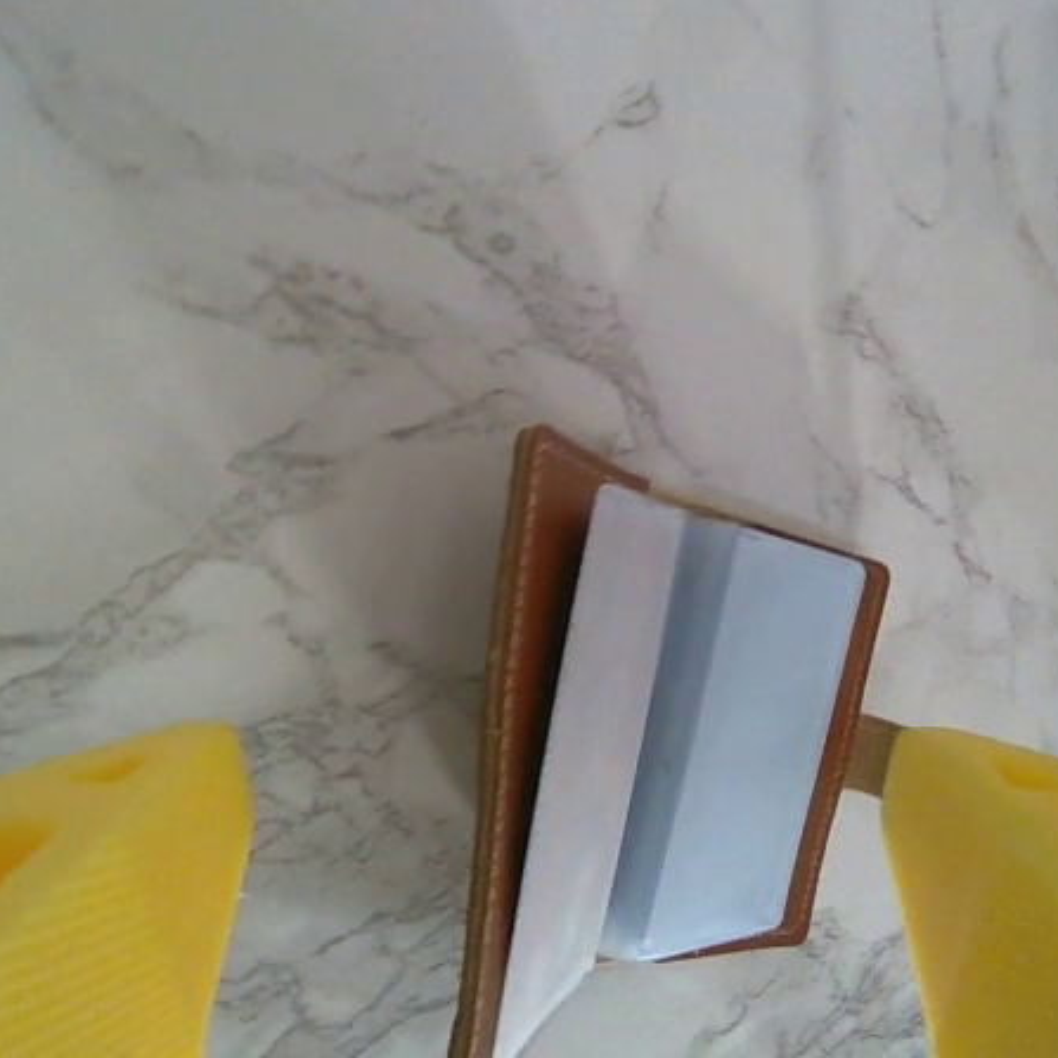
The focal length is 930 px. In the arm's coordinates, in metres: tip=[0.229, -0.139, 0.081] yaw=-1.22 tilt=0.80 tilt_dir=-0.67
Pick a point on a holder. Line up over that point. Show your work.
Holder: pixel (514, 704)
Where the gripper would land: (274, 622)
Gap right in the image ~ 0.020 m
Gap up in the image ~ -0.007 m
Image right, in the arm's axes = (cos(yaw), sin(yaw)) = (cos(-1.22), sin(-1.22)) = (0.344, -0.939)
Image up, in the arm's axes = (-sin(yaw), cos(yaw)) = (0.939, 0.344)
Move = gap right * image right + gap up * image up = 0.020 * (0.344, -0.939) + (-0.007) * (0.939, 0.344) = (0.000, -0.021) m
New position = tip + move = (0.229, -0.139) + (0.000, -0.021) = (0.229, -0.160) m
Distance to move = sqrt(0.000**2 + (-0.021)**2) = 0.021 m
Lined up already (within 0.02 m)? 0.021 >= 0.02, so no
